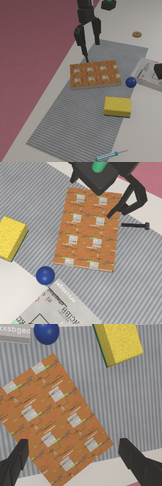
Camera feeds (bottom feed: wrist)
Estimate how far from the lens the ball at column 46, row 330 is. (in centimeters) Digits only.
24.0
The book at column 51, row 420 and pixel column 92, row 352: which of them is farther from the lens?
pixel column 92, row 352
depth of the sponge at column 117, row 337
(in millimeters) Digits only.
281
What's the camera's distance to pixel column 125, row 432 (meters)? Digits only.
0.337
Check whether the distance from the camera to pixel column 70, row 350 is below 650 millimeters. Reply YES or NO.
YES
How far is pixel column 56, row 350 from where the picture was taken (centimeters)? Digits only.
28.7
